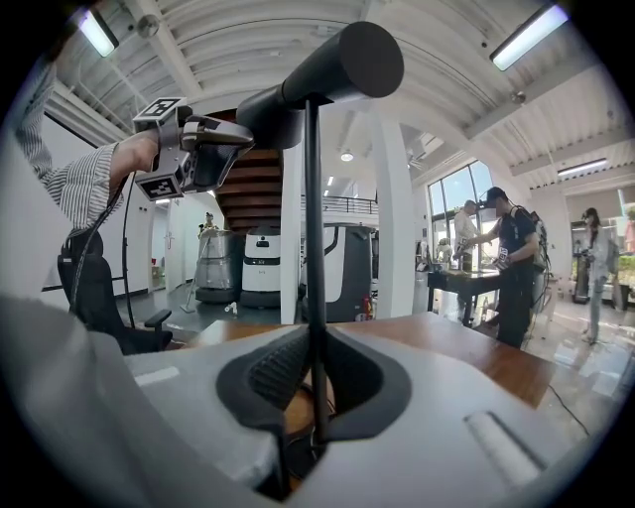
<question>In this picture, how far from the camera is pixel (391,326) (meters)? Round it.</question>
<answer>Approx. 0.5 metres.</answer>
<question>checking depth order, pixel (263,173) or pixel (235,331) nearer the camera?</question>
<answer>Pixel (235,331).</answer>
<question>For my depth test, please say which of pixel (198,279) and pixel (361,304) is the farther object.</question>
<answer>Pixel (198,279).</answer>
